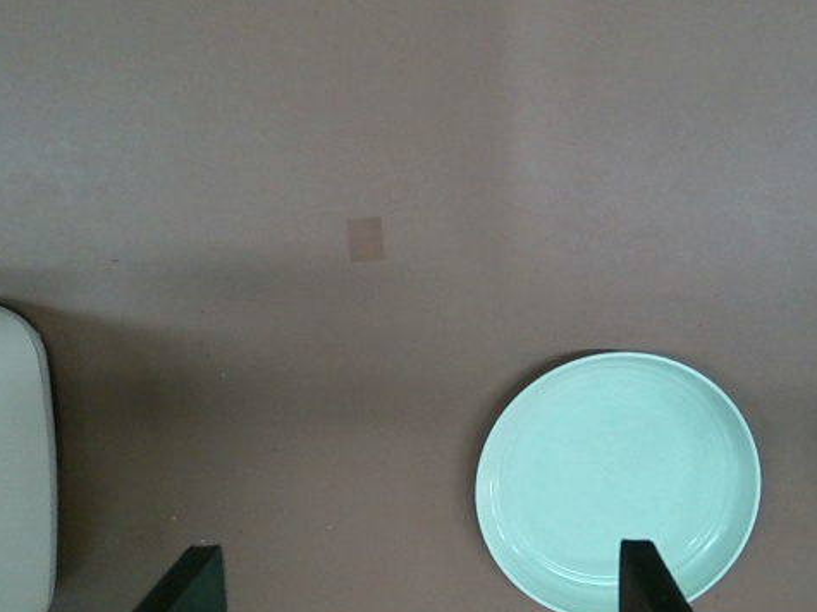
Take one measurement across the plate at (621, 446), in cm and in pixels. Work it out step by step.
Physical size: about 19.6 cm
Opposite edges: (481, 523), (753, 444)
Apparent size = sqrt((753 - 481)^2 + (523 - 444)^2) = 283 px
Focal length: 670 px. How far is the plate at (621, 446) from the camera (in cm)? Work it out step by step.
Distance = focal length * physical size / apparent size = 670 * 19.6 / 283 = 46.4 cm
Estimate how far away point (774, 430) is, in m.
0.478
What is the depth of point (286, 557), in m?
0.493
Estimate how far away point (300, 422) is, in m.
0.479
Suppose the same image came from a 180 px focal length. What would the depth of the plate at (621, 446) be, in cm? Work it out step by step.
Distance = focal length * physical size / apparent size = 180 * 19.6 / 283 = 12.5 cm
